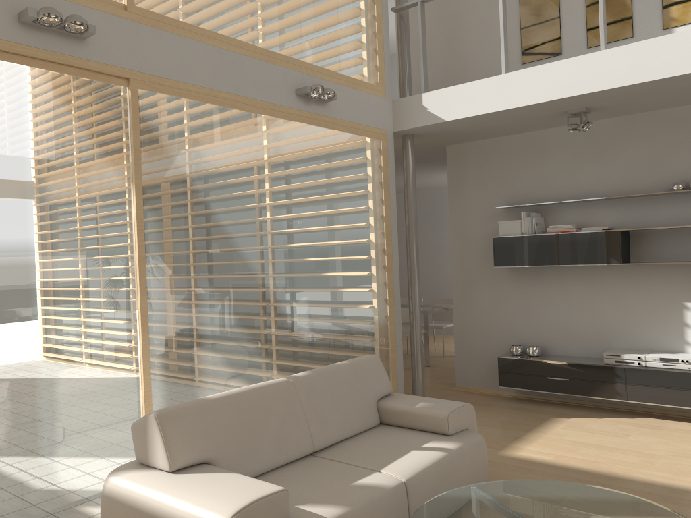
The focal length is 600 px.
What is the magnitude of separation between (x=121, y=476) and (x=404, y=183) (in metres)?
3.94

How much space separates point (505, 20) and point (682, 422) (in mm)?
3727

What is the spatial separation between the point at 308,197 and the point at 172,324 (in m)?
1.57

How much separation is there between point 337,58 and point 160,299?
8.70 ft

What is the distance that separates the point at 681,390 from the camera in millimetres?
4963

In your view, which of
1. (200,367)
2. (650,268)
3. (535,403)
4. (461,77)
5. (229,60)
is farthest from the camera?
(461,77)

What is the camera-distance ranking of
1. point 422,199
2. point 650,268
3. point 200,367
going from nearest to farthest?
point 200,367
point 650,268
point 422,199

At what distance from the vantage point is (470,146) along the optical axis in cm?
643

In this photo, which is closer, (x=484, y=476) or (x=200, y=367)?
(x=484, y=476)

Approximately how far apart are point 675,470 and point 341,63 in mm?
3995

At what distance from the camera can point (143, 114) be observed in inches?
144

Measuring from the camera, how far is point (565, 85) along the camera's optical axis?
470cm

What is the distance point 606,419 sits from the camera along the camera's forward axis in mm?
5240

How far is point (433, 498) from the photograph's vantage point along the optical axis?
2.82 m

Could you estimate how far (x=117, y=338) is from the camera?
138 inches

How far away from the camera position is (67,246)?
328 centimetres

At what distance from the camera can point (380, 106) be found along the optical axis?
559cm

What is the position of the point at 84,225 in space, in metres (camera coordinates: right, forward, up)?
(-1.47, 3.36, 0.19)

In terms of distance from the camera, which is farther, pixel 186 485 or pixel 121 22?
pixel 121 22

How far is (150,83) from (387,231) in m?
2.62

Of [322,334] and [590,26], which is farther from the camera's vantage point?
[590,26]

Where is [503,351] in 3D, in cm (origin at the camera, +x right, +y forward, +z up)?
(165, 627, -97)

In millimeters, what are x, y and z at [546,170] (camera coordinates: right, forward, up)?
(1987, 5923, 878)
